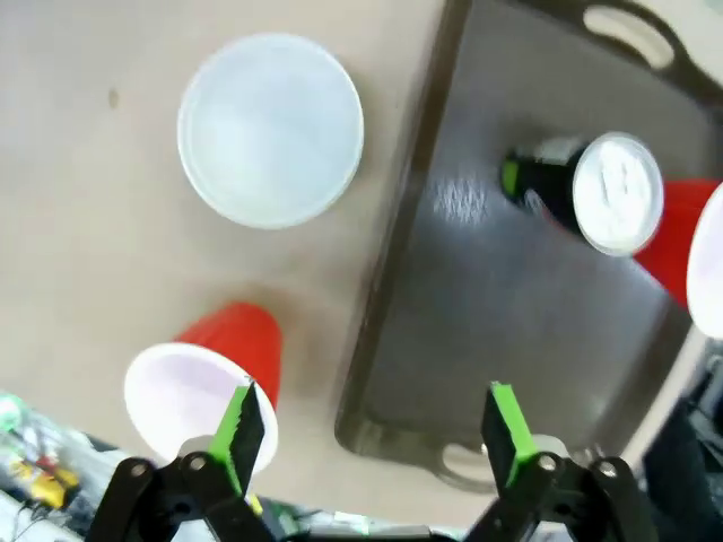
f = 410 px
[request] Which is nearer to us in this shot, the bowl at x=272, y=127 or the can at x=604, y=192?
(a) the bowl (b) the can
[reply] b
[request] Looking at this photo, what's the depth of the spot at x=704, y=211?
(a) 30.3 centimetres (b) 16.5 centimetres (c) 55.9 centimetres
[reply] b
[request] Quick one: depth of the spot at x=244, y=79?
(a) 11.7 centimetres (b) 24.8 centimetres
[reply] b
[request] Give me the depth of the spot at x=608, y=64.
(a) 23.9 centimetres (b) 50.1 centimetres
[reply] a
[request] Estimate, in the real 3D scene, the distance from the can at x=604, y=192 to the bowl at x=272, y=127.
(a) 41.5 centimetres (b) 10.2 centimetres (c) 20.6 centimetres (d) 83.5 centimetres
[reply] c
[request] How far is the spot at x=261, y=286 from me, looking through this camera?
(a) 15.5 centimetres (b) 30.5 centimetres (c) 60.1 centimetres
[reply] b
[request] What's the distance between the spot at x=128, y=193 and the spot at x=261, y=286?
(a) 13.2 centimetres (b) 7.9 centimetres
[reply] a
